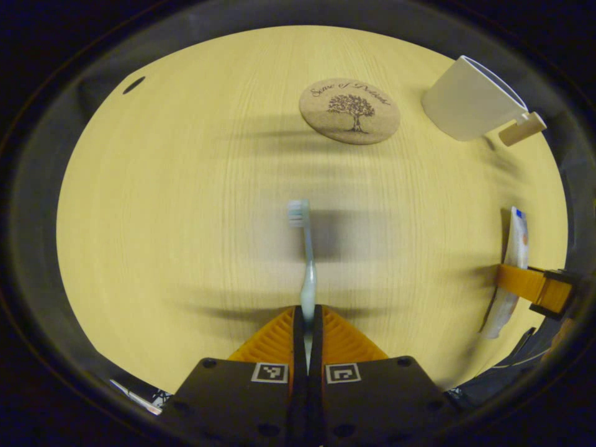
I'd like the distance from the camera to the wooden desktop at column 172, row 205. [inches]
About 6.6 inches.

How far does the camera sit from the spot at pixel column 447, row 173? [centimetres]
About 15.2 centimetres.

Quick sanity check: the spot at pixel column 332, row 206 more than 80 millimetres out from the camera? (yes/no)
Yes.

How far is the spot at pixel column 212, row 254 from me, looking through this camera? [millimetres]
About 161 millimetres.

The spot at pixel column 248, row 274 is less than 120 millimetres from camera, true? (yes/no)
No.

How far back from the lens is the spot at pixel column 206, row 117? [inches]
About 6.6 inches.

